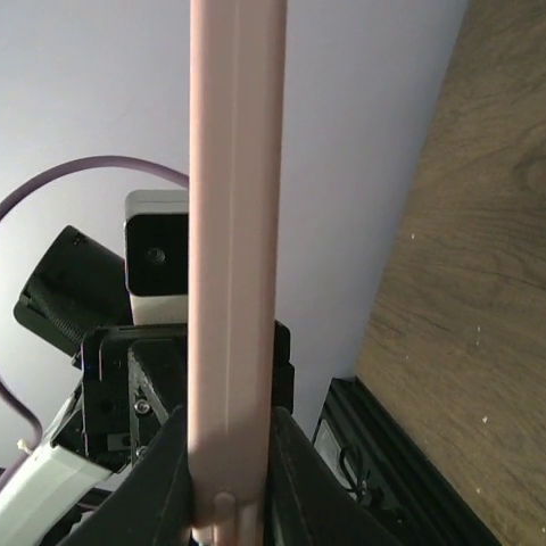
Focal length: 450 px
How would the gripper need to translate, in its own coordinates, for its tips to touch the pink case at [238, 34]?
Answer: Shift 0.0 centimetres right, 7.5 centimetres up and 0.5 centimetres back.
